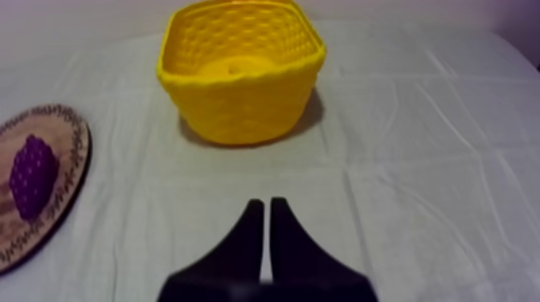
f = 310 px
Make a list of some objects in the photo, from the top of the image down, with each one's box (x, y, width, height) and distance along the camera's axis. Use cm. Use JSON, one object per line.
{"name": "yellow basket", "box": [157, 0, 169, 145], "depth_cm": 46.5}
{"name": "round wooden plate", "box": [0, 104, 92, 171], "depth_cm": 37.0}
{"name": "purple toy grapes", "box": [9, 135, 50, 86], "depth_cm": 28.5}

